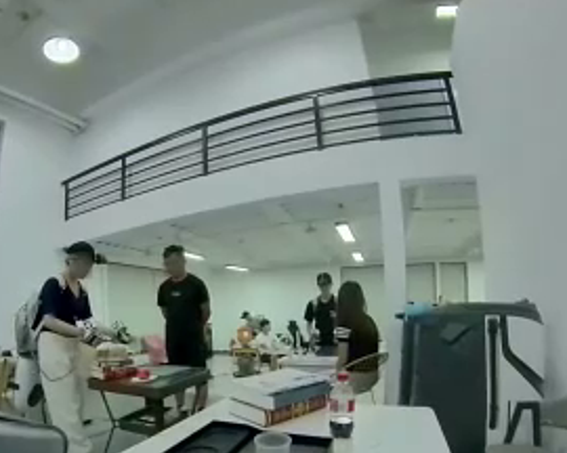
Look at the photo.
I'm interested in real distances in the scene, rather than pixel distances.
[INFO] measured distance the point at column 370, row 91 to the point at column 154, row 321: 18.9 feet
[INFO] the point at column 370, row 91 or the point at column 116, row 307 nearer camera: The point at column 370, row 91
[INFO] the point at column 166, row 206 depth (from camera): 14.4 feet
